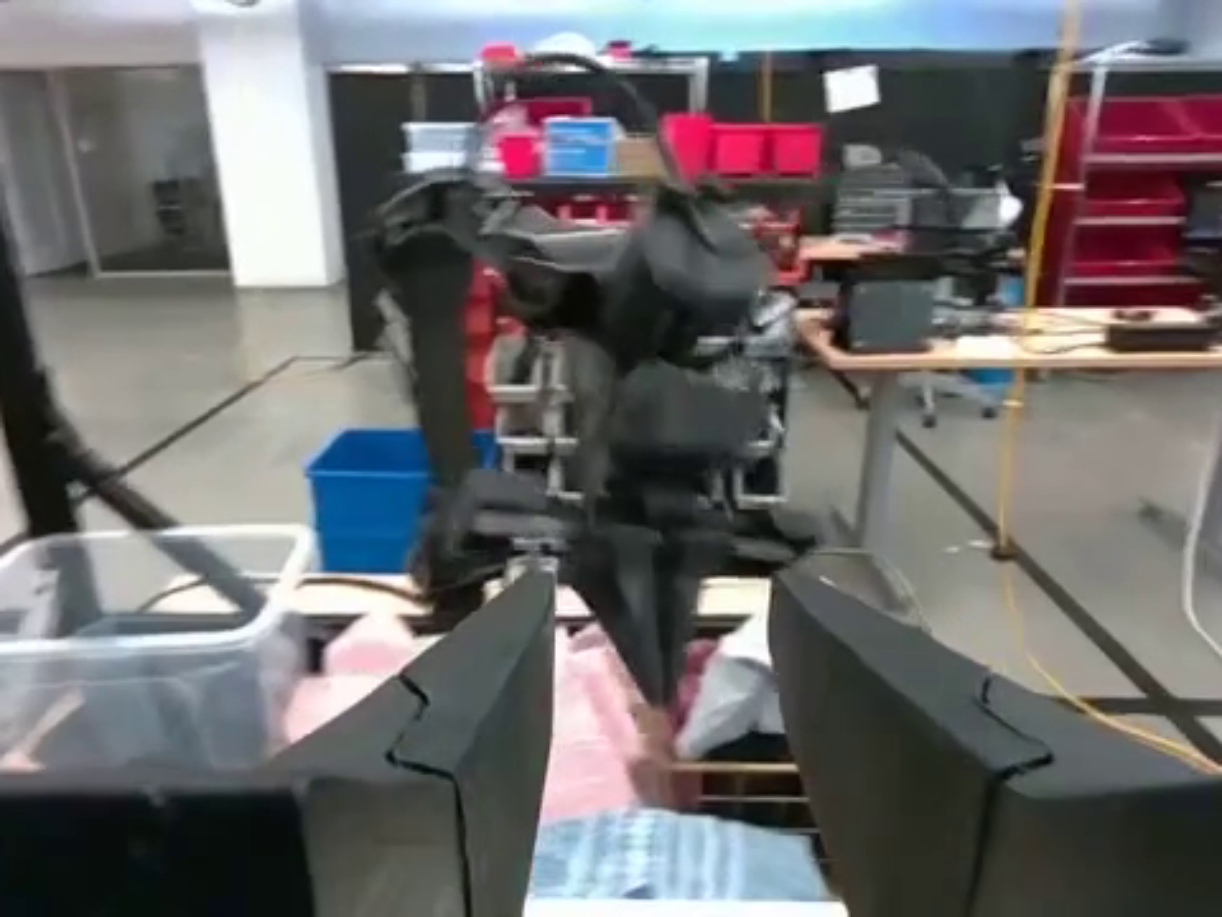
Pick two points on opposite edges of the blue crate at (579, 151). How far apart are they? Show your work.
Real span ≈ 17.8 cm
Edges: (546, 147), (612, 147)
Span in pixels = 612 − 546 = 66 px
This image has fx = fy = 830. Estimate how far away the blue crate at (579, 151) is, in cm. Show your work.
Depth = focal length × real span ÷ span in pixels = 830 × 17.8 ÷ 66 = 223.8 cm
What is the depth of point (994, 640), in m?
2.280
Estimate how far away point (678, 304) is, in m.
0.384
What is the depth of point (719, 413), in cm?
36.9
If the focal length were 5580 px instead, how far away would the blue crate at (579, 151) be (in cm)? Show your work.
Depth = focal length × real span ÷ span in pixels = 5580 × 17.8 ÷ 66 = 1504.9 cm
